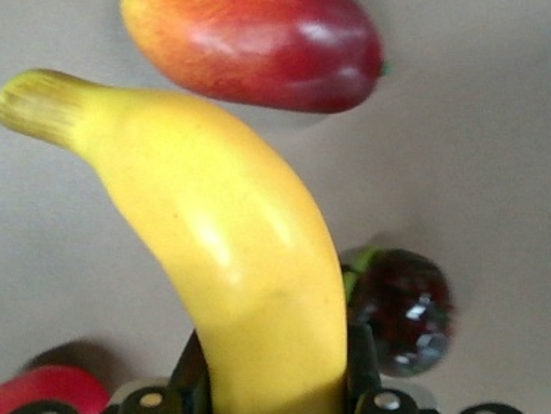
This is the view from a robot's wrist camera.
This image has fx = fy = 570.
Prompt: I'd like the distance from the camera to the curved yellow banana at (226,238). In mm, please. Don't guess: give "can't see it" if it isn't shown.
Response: 125 mm, roughly.

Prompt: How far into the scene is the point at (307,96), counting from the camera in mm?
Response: Approximately 249 mm.

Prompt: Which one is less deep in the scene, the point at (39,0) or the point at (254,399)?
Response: The point at (254,399), I think.

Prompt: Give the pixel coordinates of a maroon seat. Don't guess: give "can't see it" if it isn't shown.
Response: can't see it

